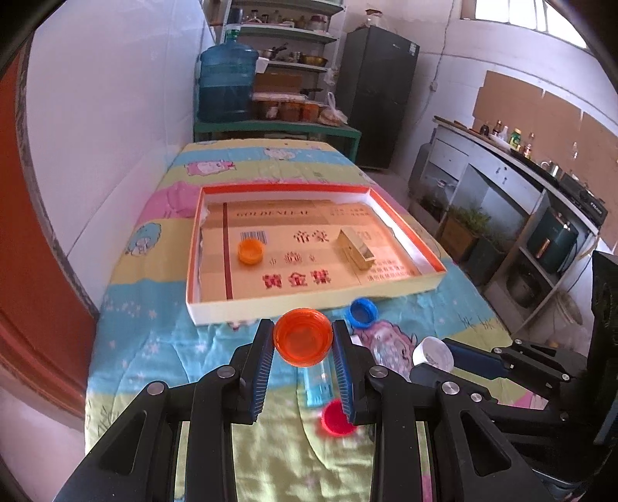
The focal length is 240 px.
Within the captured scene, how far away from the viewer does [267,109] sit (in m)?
0.935

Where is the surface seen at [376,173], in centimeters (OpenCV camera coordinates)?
(73.1, -92.6, 221.7)

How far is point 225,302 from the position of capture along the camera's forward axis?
0.189 meters

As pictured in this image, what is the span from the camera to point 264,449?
0.135m

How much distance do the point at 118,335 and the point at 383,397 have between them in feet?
0.757

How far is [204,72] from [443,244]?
1605 millimetres

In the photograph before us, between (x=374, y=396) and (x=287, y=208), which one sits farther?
(x=287, y=208)

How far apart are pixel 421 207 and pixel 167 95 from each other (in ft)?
5.263

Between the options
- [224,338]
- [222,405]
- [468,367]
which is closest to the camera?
[222,405]

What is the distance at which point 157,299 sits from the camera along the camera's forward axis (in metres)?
0.211

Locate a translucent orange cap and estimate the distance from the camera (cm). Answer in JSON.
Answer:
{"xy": [302, 337], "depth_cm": 12.2}

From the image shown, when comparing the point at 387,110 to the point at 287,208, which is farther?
the point at 387,110

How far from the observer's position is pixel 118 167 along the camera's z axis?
0.231 metres

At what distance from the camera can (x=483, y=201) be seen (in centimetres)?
125.5

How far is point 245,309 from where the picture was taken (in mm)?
203

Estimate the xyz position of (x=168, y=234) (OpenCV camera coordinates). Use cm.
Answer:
(-18.6, -4.1, 28.6)

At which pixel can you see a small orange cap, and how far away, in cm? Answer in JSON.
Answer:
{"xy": [250, 251], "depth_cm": 27.1}

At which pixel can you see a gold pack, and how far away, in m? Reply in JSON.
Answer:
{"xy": [356, 249], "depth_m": 0.291}

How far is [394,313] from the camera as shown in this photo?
0.244m

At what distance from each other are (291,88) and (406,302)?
117.6 centimetres
